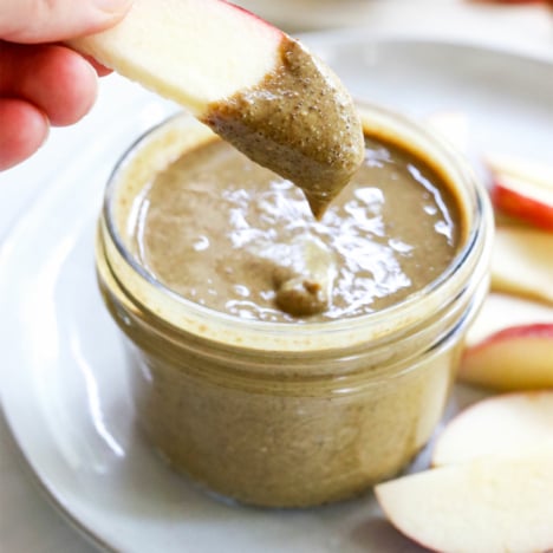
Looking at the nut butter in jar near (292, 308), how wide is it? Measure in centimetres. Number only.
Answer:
7.1
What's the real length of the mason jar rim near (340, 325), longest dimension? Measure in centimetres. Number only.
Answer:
6.6
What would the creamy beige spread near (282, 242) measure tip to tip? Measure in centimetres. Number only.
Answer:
6.4
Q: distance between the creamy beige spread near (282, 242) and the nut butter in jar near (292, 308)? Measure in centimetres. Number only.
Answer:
2.0
